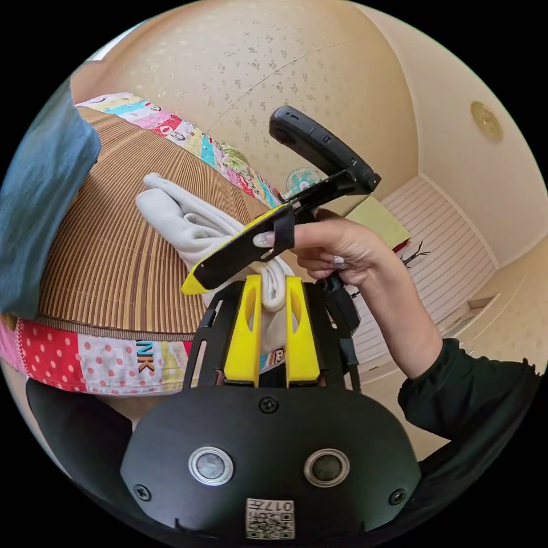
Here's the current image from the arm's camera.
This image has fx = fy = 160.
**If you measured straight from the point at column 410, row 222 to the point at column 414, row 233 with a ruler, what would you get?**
0.21 meters

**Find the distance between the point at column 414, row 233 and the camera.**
2.08 meters

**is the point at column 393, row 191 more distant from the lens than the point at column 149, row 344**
Yep

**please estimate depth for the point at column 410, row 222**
2.13 meters

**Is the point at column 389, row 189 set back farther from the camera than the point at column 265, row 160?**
Yep

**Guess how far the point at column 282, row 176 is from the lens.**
1.71 meters

